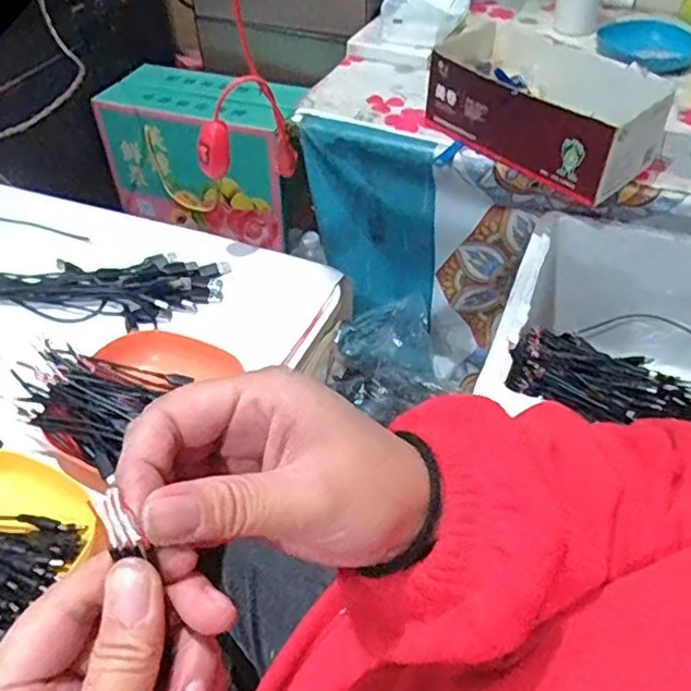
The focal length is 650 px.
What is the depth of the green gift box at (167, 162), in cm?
111.5
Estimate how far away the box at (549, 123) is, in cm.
75.7
